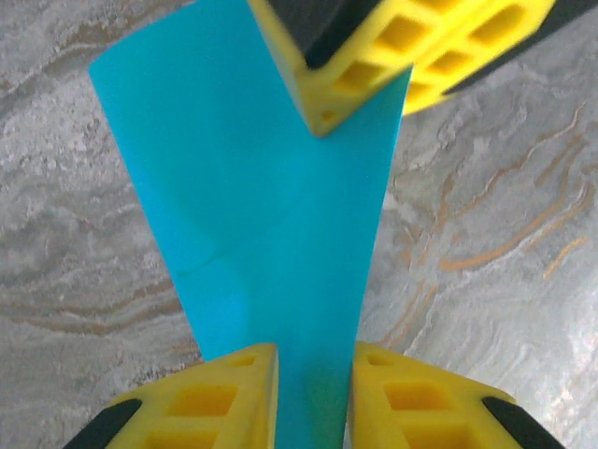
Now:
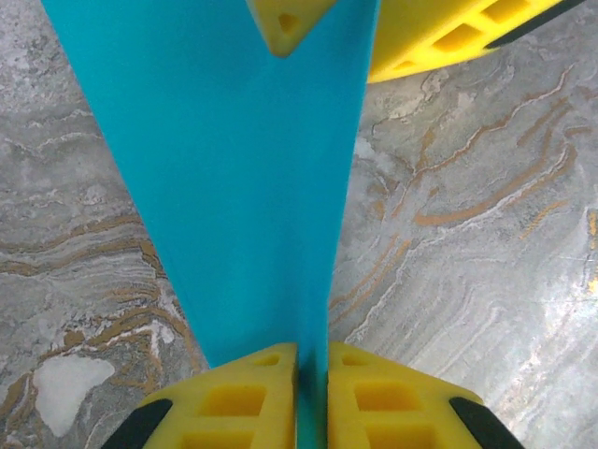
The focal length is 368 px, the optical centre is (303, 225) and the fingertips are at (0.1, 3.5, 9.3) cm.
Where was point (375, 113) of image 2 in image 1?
[396, 166]
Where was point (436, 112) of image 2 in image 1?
[454, 159]
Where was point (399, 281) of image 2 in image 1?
[429, 324]
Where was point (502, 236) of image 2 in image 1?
[525, 276]
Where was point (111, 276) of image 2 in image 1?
[171, 333]
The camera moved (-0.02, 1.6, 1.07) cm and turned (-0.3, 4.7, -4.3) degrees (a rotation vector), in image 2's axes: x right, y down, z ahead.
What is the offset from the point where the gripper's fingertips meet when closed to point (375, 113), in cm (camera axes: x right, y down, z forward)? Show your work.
Same point in image 1: (396, 166)
Lens distortion: small
Without the rotation = (396, 166) rotated by (0.3, -4.7, 4.3) degrees = (369, 171)
Shift in y = 171 − 113 = 58 px
Pixels from centre = 171 − 225 = -54 px
Depth = (focal length × move down − pixels from centre × move ahead) / shift = (368 × 1.6 − (-54) × 1.07) / 58 = (588.8 − (-57.78)) / 58 = 646.58 / 58 = 11.1 cm
Right of the camera = (x − centre x) × depth / focal length = (375 − 303) × 11.1 / 368 = 2.2 cm
Down from the camera = (y − centre y) × depth / focal length = (113 − 225) × 11.1 / 368 = -3.4 cm
Offset = (right, down, depth) − fingertips = (2.2, -3.4, 11.1) − (0.1, 3.5, 9.3) = (2.1, -6.9, 1.8) cm
Is that point where the fingertips would close? no
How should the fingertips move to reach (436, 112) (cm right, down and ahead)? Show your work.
Same point in image 1: (454, 159)
Lens distortion: small
Without the rotation = (454, 159) rotated by (0.3, -4.7, 4.3) degrees = (424, 169)
Shift in y = 169 − 112 = 57 px
Pixels from centre = 169 − 225 = -56 px
Depth = (focal length × move down − pixels from centre × move ahead) / shift = (368 × 1.6 − (-56) × 1.07) / 57 = (588.8 − (-59.92)) / 57 = 648.72 / 57 = 11.4 cm
Right of the camera = (x − centre x) × depth / focal length = (436 − 303) × 11.4 / 368 = 4.1 cm
Down from the camera = (y − centre y) × depth / focal length = (112 − 225) × 11.4 / 368 = -3.5 cm
Offset = (right, down, depth) − fingertips = (4.1, -3.5, 11.4) − (0.1, 3.5, 9.3) = (4.0, -7.0, 2.1) cm
Is that point where the fingertips would close? no
